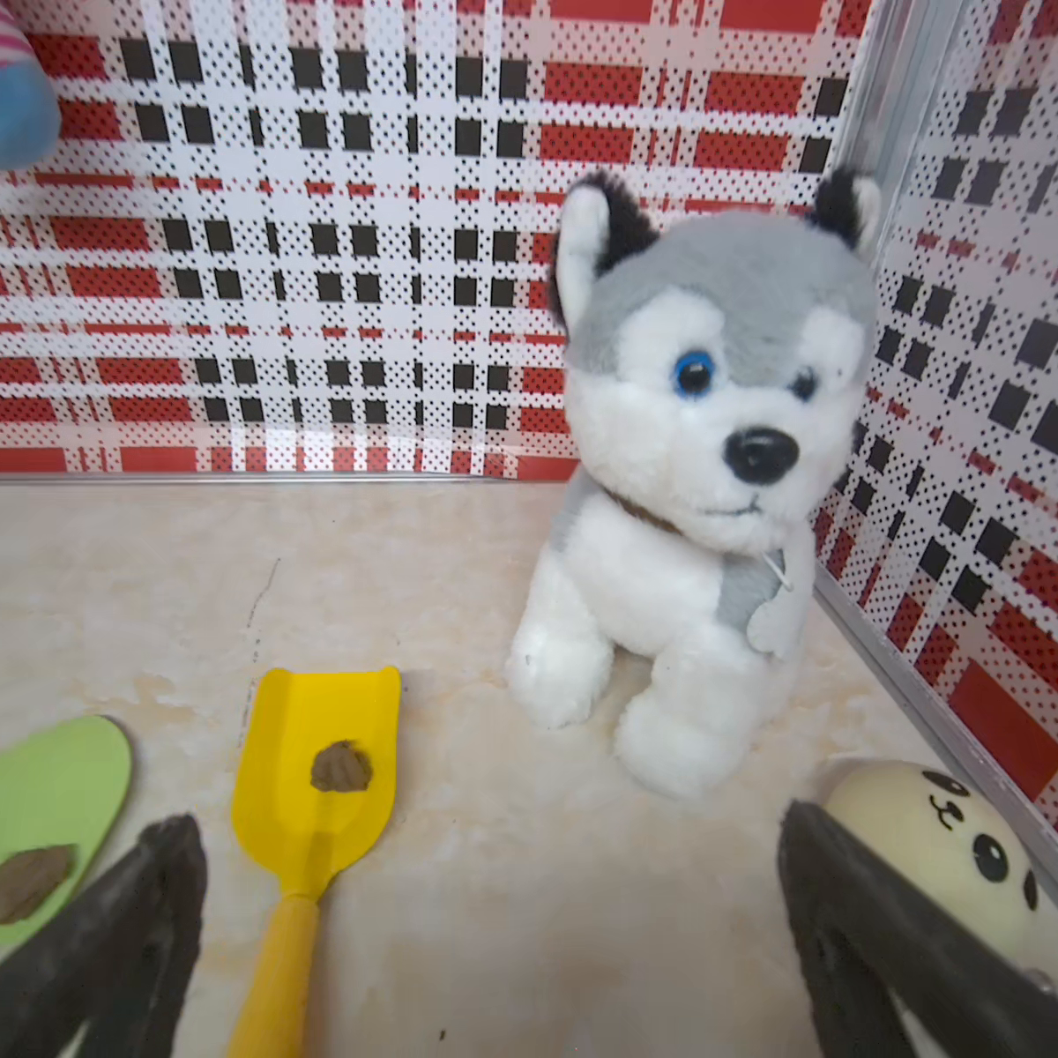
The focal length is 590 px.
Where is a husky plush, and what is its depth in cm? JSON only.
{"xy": [685, 457], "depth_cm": 20.0}
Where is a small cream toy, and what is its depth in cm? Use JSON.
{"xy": [934, 843], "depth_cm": 21.6}
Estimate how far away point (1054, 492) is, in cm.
32.1
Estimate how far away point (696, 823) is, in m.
0.263
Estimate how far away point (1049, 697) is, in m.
0.322
